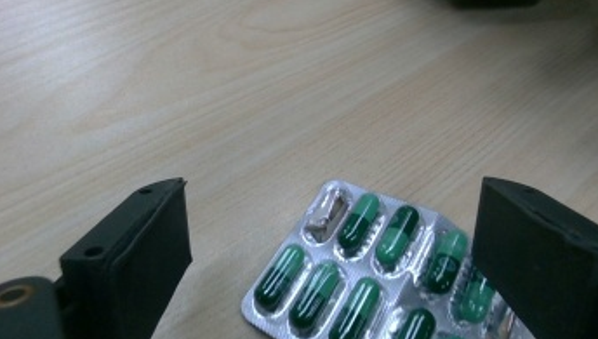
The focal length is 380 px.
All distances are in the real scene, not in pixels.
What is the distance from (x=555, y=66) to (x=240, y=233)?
0.173 m

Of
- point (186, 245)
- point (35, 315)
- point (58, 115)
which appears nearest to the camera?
point (35, 315)

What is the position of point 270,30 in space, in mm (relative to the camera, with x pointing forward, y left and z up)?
(184, 14, 68)

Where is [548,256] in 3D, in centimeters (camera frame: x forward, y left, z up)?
(6.8, -4.6, -1.6)

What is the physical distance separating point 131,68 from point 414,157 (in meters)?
0.127

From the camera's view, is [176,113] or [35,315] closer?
[35,315]

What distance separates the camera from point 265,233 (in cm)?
13.0

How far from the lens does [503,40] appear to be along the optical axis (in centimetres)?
19.1

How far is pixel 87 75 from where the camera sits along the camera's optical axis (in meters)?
0.162

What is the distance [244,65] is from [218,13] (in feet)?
0.127

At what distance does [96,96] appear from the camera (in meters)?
0.157

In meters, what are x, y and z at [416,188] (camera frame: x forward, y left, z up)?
(0.143, -0.045, -0.007)

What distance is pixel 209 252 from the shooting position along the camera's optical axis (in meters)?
0.125

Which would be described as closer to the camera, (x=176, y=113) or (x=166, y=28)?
(x=176, y=113)

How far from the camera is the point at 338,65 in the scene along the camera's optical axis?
0.174 m

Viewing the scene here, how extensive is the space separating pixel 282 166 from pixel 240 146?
18 millimetres

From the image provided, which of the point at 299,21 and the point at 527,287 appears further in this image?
the point at 299,21

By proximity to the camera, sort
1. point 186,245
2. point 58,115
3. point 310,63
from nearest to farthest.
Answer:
1. point 186,245
2. point 58,115
3. point 310,63

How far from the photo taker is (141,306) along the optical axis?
70 mm

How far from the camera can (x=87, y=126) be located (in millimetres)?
149

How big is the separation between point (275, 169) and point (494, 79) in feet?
0.377

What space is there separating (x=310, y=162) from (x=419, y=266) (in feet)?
0.186

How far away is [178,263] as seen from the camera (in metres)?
0.086
